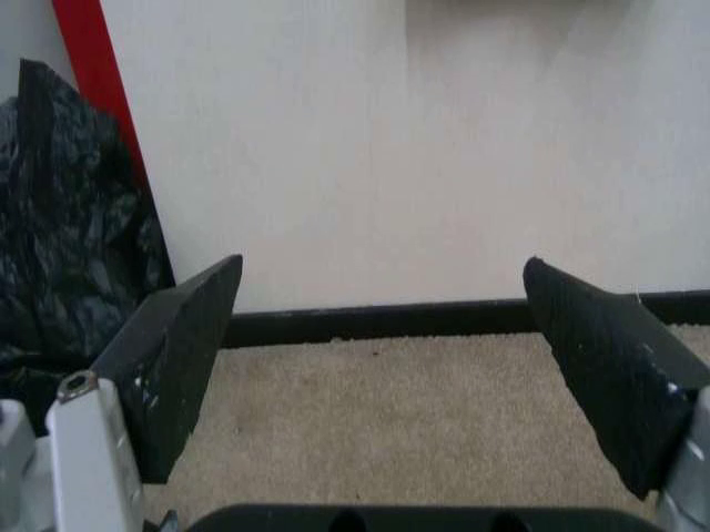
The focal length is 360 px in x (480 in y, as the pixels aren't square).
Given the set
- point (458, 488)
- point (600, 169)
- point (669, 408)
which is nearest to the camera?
point (669, 408)

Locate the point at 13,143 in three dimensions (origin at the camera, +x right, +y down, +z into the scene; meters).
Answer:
(-0.463, -0.124, 0.478)

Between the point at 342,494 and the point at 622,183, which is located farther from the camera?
the point at 622,183

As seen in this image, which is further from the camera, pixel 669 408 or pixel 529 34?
pixel 529 34

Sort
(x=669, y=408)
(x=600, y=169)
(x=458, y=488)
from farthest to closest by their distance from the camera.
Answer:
1. (x=600, y=169)
2. (x=458, y=488)
3. (x=669, y=408)

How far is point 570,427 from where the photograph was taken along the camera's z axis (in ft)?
1.634

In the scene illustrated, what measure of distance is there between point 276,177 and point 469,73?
0.289 meters

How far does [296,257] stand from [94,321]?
0.958 feet

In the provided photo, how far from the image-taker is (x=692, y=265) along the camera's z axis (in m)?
0.584

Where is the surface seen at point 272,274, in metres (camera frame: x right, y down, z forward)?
(-0.139, 0.011, 0.597)

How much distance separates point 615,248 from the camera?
573 mm

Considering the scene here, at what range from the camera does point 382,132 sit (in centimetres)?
50.5

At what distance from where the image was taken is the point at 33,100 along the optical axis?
50.5cm

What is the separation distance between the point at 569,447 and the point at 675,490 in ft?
1.592

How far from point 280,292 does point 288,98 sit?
0.796ft

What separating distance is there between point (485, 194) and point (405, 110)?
0.514ft

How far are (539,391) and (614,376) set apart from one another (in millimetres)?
523

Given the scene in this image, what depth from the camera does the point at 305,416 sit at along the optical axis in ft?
1.762

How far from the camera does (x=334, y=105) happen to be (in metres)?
0.491

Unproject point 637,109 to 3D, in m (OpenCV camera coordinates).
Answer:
(0.385, -0.161, 0.490)

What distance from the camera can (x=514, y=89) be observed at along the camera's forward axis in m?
0.481

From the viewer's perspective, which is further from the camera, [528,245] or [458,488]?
[528,245]

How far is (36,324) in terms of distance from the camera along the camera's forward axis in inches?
17.59
